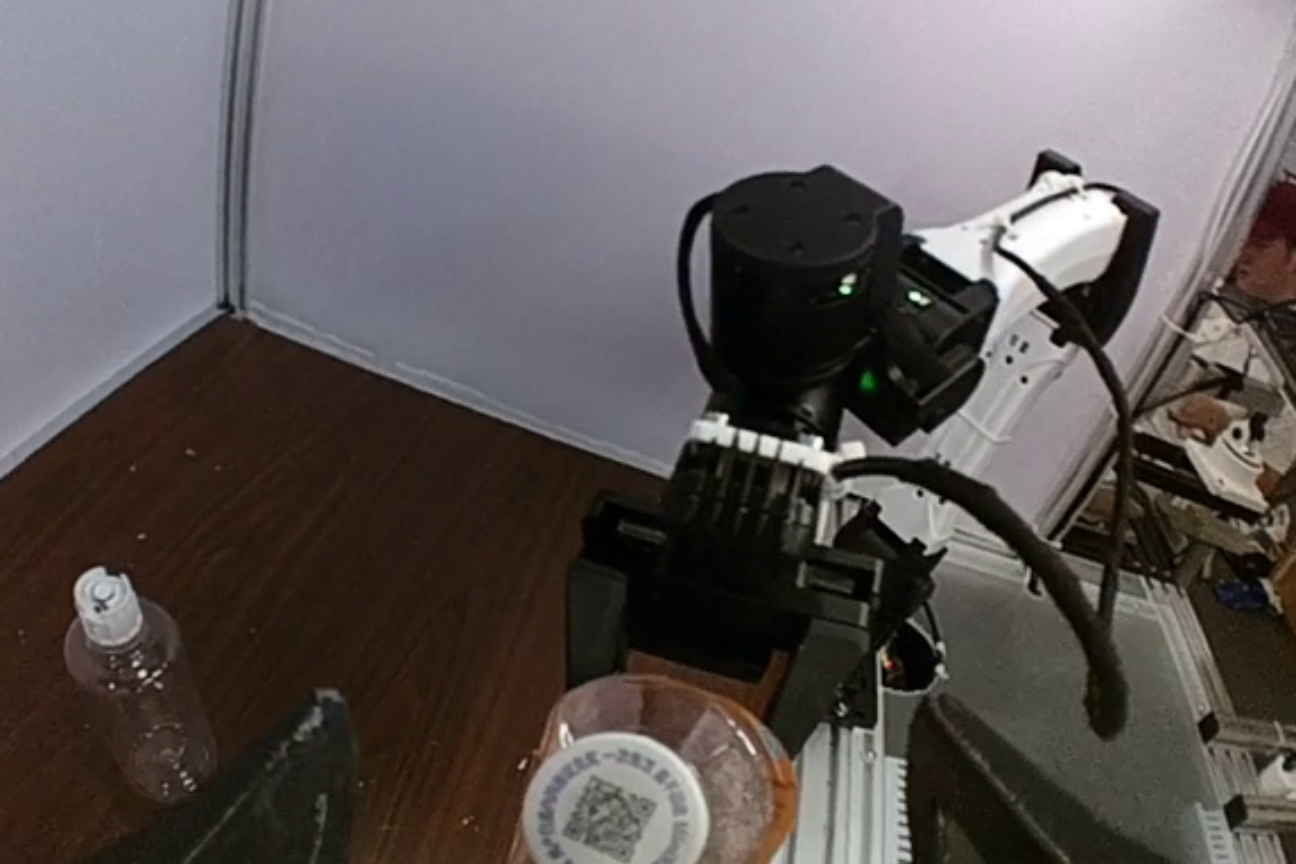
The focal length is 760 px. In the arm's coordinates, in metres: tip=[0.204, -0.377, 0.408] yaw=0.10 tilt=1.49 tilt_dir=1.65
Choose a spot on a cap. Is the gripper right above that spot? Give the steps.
Cap: at (609, 813)
Spot straight below the gripper: (600, 811)
Error right in the image: about 0.002 m
Error up in the image: about 0.000 m
Image right, in the arm's axes = (cos(yaw), sin(yaw)) = (cos(0.10), sin(0.10)) = (0.995, 0.100)
Image up, in the arm's axes = (-sin(yaw), cos(yaw)) = (-0.100, 0.995)
Move = error right * image right + error up * image up = 0.002 * (0.995, 0.100) + 0.000 * (-0.100, 0.995) = (0.002, 0.000) m
Goal = tip + move = (0.204, -0.377) + (0.002, 0.000) = (0.206, -0.377) m
Distance to move = sqrt(0.002^2 + 0.000^2) = 0.002 m
Lined up (within 0.02 m)? 0.002 < 0.02, so yes
